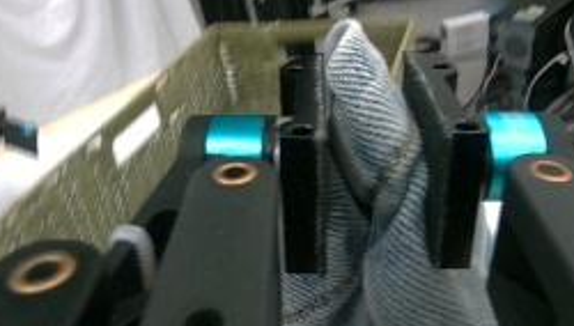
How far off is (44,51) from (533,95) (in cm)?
178.8

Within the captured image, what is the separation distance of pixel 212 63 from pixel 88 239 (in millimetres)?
275

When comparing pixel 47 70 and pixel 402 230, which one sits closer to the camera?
pixel 402 230

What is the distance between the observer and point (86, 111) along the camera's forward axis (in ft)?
2.632

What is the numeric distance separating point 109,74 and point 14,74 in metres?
0.346

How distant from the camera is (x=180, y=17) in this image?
7.337ft

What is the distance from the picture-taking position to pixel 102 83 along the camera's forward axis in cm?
211.6

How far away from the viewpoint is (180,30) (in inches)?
89.28

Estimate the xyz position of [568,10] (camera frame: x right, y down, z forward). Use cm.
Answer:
(92.3, -49.9, 153.5)

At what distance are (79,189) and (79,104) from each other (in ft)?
5.885

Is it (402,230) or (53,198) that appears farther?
(53,198)

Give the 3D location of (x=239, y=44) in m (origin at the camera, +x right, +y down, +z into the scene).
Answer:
(-0.059, -0.151, 0.630)

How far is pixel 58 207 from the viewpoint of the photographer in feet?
1.386

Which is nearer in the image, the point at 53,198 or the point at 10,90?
the point at 53,198

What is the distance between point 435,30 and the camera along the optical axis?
2.407m

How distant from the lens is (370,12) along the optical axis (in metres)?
2.777

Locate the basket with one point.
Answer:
(125, 148)

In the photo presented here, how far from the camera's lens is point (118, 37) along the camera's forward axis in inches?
82.15

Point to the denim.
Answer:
(377, 308)
